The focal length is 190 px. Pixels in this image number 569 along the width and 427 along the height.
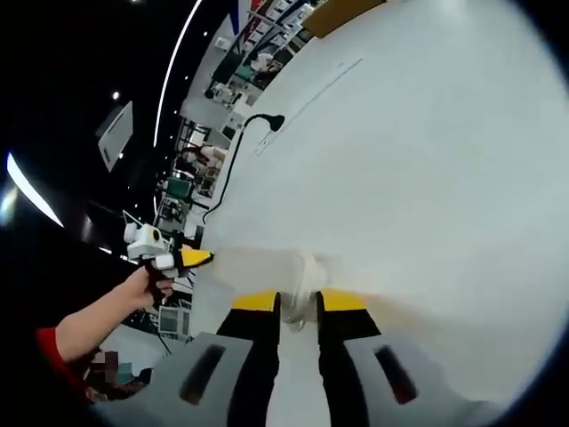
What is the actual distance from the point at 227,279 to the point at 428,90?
39.8 cm

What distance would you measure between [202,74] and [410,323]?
256.59 inches

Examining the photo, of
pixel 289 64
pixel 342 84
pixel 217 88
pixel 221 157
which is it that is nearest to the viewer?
pixel 342 84

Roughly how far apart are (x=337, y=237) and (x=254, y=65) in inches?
191.93

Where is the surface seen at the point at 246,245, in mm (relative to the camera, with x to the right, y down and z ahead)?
(-76, 61, 291)

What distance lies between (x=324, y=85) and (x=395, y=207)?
10.37 inches

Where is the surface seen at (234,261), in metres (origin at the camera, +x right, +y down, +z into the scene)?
(-0.107, 0.095, 0.314)

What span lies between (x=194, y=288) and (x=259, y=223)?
20.18 inches

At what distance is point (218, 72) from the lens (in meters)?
3.08

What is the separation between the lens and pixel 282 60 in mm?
4127

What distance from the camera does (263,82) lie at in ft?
11.77

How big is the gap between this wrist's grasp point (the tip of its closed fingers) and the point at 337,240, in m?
0.04

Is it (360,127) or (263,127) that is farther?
(263,127)

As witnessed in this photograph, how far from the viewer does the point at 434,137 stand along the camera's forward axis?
10.0cm

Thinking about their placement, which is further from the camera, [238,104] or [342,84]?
[238,104]

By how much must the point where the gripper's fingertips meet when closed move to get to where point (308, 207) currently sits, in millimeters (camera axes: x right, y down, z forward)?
(4, -56, 66)

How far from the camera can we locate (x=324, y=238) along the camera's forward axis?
161mm

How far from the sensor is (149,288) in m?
0.24

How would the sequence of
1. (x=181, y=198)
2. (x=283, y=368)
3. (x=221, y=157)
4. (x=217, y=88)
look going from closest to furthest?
(x=283, y=368) → (x=181, y=198) → (x=221, y=157) → (x=217, y=88)

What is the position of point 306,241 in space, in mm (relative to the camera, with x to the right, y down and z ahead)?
(12, 32, 178)

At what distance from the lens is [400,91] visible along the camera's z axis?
0.14m

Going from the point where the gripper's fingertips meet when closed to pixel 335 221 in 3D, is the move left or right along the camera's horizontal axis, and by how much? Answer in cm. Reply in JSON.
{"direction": "right", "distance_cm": 2.4}

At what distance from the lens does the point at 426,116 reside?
10.8 centimetres

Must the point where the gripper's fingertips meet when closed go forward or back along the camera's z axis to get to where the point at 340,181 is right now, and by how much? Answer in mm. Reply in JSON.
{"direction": "forward", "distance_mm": 41}

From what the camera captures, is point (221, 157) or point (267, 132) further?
point (221, 157)

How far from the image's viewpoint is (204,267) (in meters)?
0.52

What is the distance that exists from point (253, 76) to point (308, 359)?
461.8 centimetres
